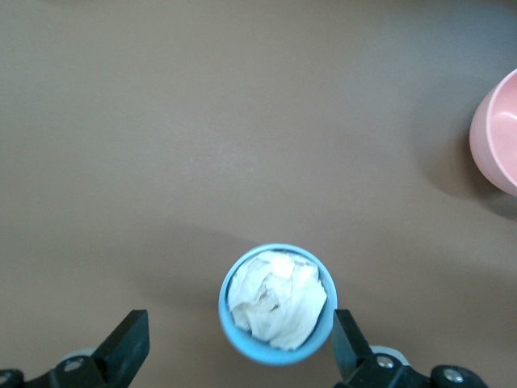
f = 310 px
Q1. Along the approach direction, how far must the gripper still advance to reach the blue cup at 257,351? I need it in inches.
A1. 2.0

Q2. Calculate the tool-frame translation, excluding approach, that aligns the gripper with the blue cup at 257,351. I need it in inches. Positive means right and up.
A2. [0.3, -2.0]

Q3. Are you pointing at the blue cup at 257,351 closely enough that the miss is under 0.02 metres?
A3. No.

